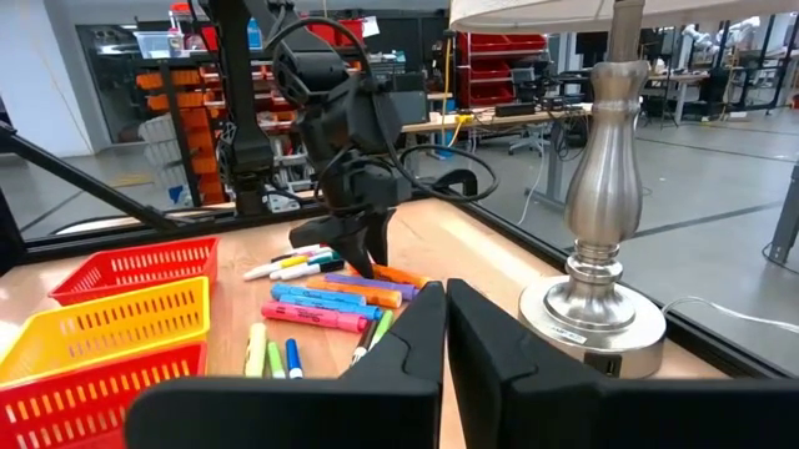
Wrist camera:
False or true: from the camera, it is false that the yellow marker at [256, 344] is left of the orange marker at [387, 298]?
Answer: false
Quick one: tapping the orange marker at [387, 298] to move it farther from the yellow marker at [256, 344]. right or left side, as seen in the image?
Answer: left
